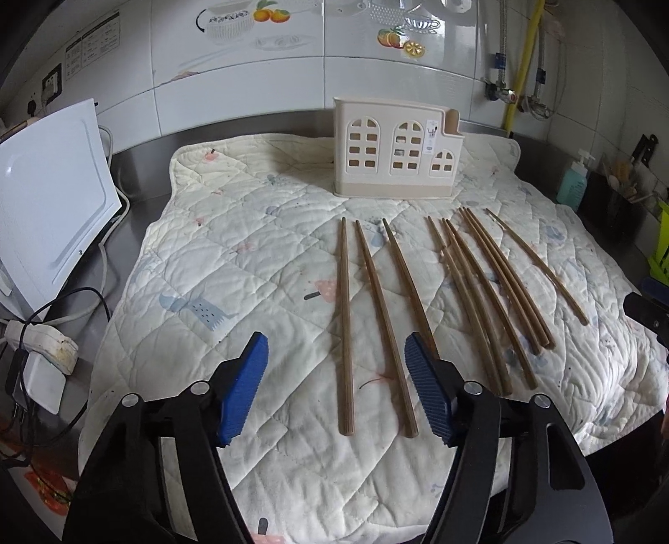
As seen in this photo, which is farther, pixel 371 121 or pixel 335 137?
pixel 335 137

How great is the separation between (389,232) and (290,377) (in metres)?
0.195

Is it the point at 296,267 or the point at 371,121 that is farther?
the point at 371,121

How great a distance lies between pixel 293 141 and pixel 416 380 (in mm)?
431

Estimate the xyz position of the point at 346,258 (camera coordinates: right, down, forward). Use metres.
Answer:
(0.009, -0.012, 0.257)

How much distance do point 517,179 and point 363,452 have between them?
667mm

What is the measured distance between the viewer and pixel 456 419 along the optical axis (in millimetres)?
63

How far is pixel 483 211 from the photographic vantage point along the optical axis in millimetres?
353

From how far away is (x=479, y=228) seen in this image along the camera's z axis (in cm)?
30.3

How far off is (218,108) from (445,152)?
0.404m

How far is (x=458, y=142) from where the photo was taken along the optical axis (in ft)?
1.039

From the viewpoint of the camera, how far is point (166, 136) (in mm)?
367

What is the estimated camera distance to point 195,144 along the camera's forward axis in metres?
0.377

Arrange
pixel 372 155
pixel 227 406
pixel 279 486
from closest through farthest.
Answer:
pixel 227 406 → pixel 279 486 → pixel 372 155

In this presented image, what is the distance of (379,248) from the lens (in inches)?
10.82

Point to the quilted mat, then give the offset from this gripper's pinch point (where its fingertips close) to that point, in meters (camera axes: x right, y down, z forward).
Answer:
[234, 268], offset (-0.104, -0.037, 0.118)

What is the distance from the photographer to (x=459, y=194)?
0.392 m

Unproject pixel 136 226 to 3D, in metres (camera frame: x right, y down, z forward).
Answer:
(-0.358, -0.079, 0.352)

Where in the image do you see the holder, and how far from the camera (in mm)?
[395, 152], 321 mm
